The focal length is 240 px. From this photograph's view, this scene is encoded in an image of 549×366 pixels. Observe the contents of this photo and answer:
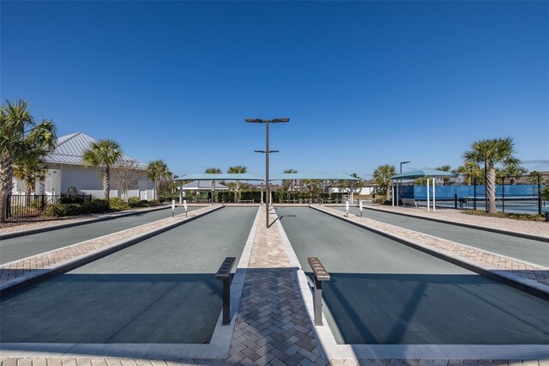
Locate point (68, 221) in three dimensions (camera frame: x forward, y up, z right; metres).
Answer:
(13.66, -2.15, -11.61)

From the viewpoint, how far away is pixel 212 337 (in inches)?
119

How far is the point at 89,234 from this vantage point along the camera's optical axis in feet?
33.4

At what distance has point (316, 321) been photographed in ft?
10.8

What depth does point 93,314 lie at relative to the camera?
3.73 m

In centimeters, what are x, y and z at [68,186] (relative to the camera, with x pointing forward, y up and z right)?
(2695, -43, -2290)

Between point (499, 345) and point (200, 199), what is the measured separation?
112 feet

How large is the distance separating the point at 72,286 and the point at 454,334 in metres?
6.57

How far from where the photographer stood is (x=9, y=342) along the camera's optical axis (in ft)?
10.0

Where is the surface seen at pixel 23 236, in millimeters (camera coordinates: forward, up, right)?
(10055, -2220, -10392)

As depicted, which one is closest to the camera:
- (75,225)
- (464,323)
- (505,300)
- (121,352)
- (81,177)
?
(121,352)

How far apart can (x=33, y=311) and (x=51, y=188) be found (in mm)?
29777

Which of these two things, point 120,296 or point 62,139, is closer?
point 120,296

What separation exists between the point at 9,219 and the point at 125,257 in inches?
496

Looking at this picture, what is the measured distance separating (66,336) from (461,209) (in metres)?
26.4

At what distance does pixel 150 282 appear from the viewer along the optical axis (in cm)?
504

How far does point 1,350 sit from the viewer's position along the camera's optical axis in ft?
9.43

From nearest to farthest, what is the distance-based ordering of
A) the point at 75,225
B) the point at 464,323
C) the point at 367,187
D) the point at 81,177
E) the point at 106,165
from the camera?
the point at 464,323 → the point at 75,225 → the point at 106,165 → the point at 81,177 → the point at 367,187

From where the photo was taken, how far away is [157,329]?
3346 mm

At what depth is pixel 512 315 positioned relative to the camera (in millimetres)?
3688

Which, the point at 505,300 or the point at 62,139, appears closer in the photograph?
the point at 505,300

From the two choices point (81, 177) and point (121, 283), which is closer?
point (121, 283)

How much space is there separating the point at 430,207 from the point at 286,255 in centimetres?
2279
